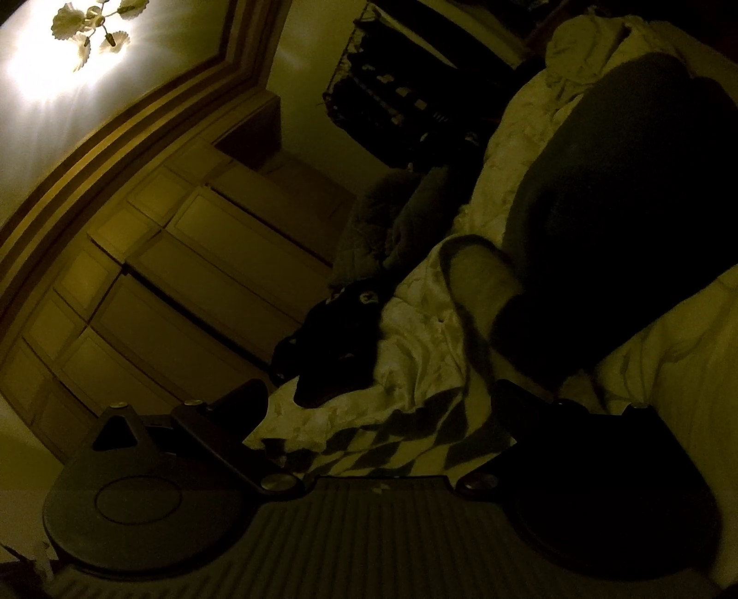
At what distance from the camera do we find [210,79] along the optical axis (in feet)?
6.618

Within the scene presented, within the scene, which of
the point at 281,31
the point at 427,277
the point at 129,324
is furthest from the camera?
the point at 281,31

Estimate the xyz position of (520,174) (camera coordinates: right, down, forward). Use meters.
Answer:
(0.273, -0.252, 0.605)

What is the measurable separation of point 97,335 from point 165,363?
46.4 cm

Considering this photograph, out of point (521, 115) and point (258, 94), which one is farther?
point (258, 94)

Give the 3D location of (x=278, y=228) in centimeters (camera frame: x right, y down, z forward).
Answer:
(-65.8, -47.8, 211.1)

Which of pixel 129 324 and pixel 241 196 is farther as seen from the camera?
pixel 241 196

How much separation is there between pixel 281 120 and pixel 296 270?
1742mm

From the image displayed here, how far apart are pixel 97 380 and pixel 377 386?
5.618ft

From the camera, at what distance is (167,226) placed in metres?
1.787

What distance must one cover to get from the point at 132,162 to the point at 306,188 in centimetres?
156.5

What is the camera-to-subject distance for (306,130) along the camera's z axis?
2.764 metres

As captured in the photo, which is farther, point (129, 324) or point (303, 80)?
point (303, 80)

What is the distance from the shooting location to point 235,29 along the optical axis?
1.837m

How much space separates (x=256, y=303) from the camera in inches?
73.84

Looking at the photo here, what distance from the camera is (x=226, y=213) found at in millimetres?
1991

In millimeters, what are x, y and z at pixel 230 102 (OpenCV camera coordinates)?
(-1278, -1702, 2366)

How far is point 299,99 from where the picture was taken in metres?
2.525

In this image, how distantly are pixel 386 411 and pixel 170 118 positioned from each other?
2423 mm

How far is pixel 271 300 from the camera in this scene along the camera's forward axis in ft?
6.305

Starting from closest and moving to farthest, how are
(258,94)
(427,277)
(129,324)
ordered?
(427,277) → (129,324) → (258,94)

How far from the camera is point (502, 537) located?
0.043m

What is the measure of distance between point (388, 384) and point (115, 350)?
1699 mm
